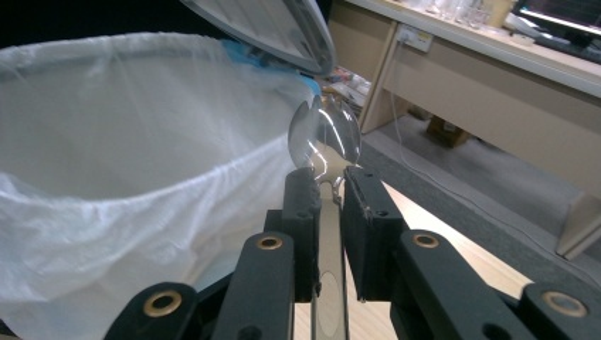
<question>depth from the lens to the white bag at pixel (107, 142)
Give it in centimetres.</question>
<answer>28.7 cm</answer>
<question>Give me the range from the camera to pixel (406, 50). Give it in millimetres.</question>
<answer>1526 mm</answer>
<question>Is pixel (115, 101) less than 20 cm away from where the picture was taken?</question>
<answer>no</answer>
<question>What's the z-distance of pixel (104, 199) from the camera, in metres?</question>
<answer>0.306 m</answer>
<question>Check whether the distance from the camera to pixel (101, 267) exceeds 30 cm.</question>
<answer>no</answer>
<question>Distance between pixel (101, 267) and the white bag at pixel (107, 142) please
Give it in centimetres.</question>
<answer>20.2 cm</answer>
